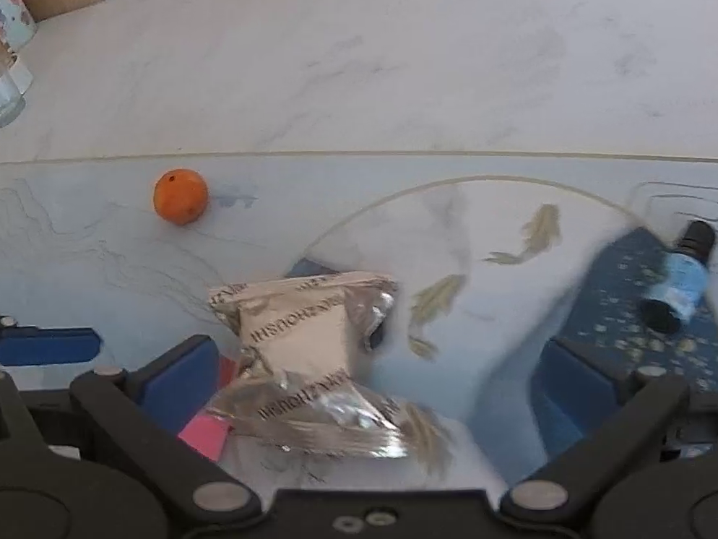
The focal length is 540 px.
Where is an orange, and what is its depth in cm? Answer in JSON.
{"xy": [178, 193], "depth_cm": 32.5}
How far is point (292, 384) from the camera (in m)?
0.21
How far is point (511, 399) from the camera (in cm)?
23.3
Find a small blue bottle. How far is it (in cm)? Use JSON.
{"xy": [668, 304], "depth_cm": 22.0}
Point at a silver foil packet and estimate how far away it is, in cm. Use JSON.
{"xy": [303, 330], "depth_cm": 23.0}
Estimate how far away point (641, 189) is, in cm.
29.2
